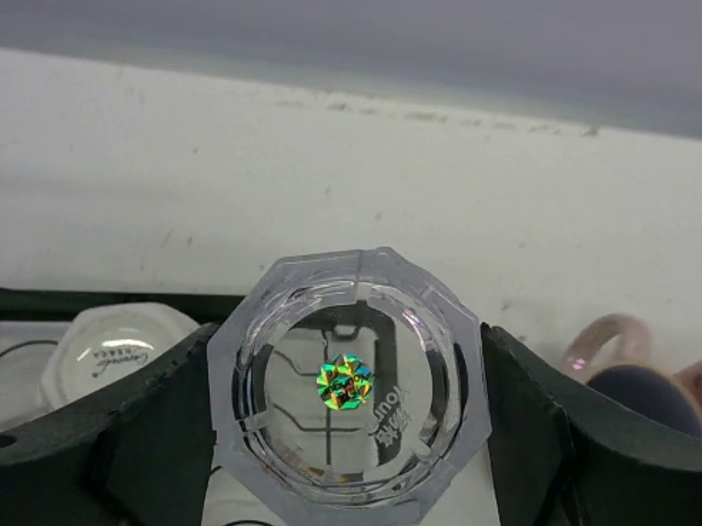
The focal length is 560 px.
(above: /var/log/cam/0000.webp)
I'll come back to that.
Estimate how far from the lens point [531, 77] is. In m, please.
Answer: The depth is 0.490 m.
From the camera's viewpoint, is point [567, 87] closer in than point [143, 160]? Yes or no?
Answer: no
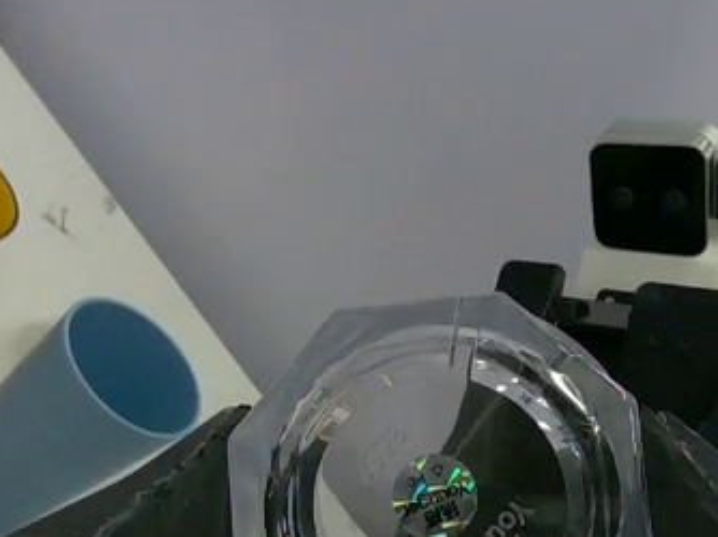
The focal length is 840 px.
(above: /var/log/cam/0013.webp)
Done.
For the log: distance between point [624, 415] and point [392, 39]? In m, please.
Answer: ~0.676 m
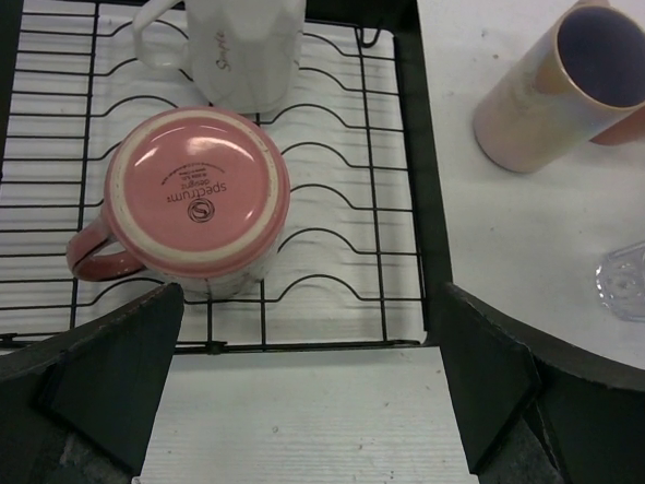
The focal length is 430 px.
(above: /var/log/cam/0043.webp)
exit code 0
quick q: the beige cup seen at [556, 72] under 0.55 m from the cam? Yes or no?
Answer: yes
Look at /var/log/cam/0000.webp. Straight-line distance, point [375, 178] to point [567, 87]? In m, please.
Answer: roughly 0.205 m
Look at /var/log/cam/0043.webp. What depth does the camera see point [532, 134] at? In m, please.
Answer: Maybe 0.335 m.
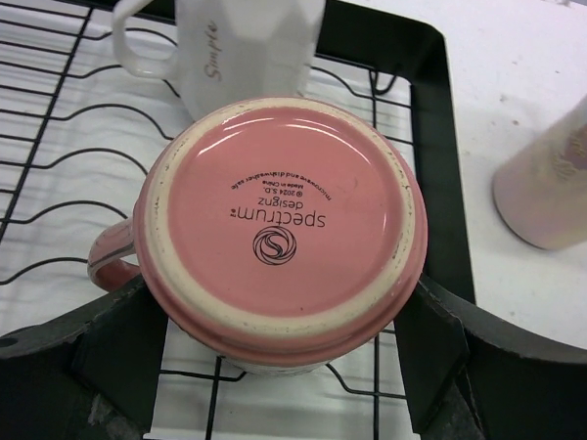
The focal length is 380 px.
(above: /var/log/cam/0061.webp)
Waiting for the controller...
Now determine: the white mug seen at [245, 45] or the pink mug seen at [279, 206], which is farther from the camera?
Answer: The white mug is the more distant one.
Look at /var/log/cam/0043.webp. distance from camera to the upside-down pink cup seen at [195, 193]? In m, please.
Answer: I'd say 0.196 m.
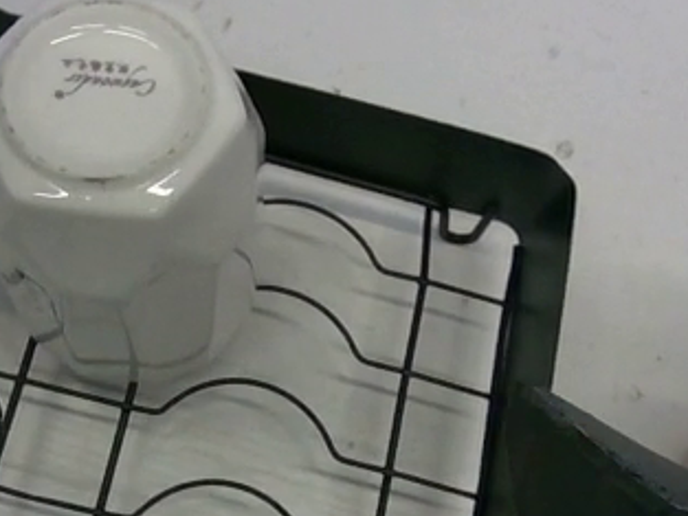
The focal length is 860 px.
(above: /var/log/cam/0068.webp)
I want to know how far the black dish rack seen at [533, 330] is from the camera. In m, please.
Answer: Roughly 0.285 m.
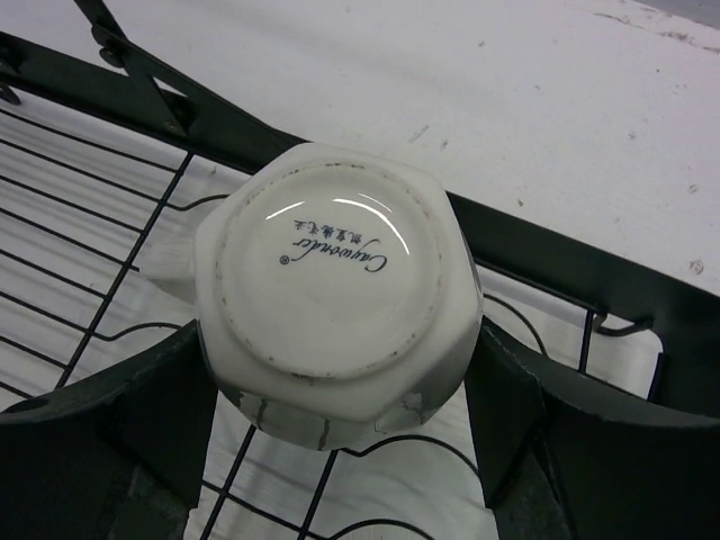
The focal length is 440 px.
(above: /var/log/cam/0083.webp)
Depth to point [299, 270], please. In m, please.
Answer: Around 0.092 m.
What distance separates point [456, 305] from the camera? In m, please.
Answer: Around 0.094 m.
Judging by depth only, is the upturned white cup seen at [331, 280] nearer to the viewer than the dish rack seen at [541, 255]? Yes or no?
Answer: yes
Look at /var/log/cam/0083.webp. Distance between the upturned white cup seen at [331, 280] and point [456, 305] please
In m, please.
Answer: Close to 0.027 m.
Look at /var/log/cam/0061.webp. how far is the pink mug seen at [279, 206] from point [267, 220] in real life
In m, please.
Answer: Looks like 0.005 m.
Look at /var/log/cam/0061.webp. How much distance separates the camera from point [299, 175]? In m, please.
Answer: 0.114 m.
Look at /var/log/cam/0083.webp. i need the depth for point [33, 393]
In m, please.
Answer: About 0.212 m from the camera.
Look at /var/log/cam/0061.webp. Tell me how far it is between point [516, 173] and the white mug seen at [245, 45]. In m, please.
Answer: Looks like 0.217 m.
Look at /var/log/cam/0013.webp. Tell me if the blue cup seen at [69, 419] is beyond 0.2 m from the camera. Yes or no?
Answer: yes
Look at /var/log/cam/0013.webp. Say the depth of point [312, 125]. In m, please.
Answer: Depth: 0.793 m.
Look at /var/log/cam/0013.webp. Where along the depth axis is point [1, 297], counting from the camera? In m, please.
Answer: Roughly 0.608 m from the viewpoint.
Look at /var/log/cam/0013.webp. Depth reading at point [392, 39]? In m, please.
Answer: Roughly 0.759 m.
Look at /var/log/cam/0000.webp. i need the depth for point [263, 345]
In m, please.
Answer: Point [263, 345] sits about 0.126 m away.
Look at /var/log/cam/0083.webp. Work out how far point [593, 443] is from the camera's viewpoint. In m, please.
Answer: Somewhere near 0.062 m.
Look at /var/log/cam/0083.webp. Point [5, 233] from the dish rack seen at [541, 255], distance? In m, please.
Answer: I'd say 0.275 m.
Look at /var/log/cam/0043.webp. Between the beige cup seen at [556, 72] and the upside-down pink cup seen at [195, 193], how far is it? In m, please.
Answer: approx 0.254 m
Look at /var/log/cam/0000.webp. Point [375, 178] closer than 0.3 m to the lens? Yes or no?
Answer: no
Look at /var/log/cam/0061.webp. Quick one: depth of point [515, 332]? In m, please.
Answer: I'd say 0.079 m.
